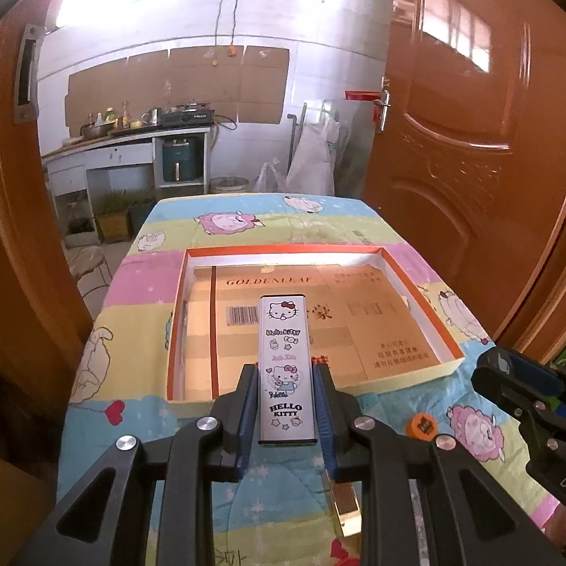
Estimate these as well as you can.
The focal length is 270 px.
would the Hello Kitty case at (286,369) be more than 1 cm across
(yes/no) yes
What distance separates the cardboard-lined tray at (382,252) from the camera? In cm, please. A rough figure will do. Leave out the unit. 41
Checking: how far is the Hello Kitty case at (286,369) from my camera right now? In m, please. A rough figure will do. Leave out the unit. 0.12
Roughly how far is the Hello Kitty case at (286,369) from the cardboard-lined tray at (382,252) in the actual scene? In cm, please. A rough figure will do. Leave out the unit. 35
